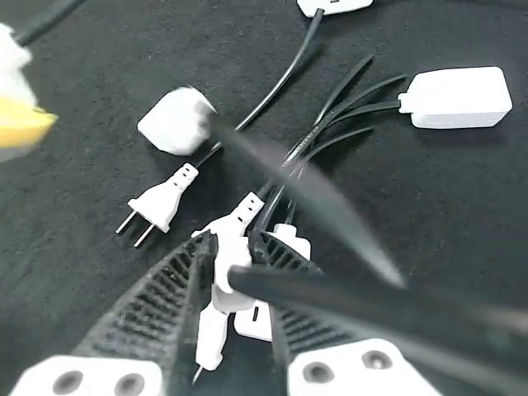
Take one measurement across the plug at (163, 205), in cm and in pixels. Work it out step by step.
True size ≈ 2.0 cm
Edge pixels: (141, 194), (176, 212)
Size in the image = sqrt((176 - 141)^2 + (212 - 194)^2) = 39 px
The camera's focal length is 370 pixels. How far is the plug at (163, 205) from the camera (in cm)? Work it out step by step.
Depth = focal length * true size / size in the image = 370 * 2.0 / 39 = 19.0 cm
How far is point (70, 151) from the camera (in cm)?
21.9
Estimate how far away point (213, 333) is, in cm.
16.9
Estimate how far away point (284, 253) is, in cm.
11.3
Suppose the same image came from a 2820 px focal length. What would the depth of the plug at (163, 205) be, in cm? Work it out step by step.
Depth = focal length * true size / size in the image = 2820 * 2.0 / 39 = 144.6 cm
